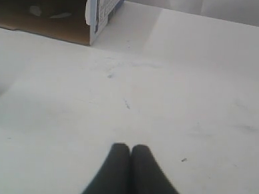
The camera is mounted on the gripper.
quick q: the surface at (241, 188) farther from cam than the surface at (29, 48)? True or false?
false
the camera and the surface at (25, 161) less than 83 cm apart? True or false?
true
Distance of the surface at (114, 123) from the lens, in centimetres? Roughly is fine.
39
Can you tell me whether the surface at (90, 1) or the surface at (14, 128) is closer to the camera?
surface at (14, 128)
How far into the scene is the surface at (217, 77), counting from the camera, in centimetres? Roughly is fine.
50
